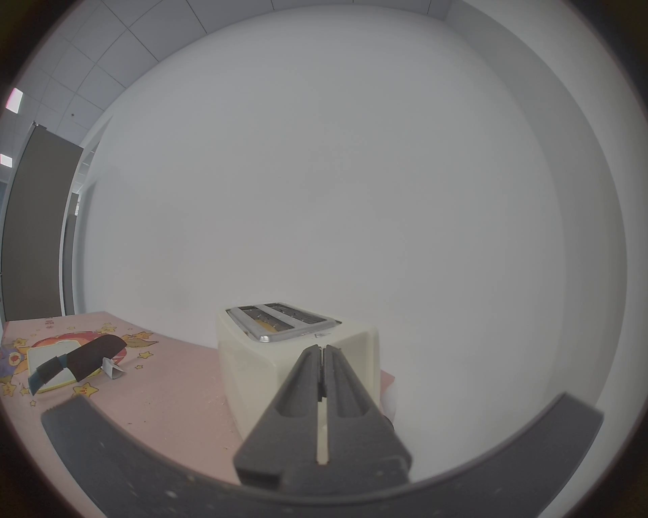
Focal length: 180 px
**Question:** How far away from the viewer does the point at column 350, row 197 sit? Round it.
**Answer:** 0.39 m

**Question:** Depth estimate for the bread at column 266, row 326, please. Round it.
**Answer:** 0.16 m

**Question:** Could you check if the point at column 333, row 325 is closer to the camera than 0.4 m? Answer yes or no.
**Answer:** Yes

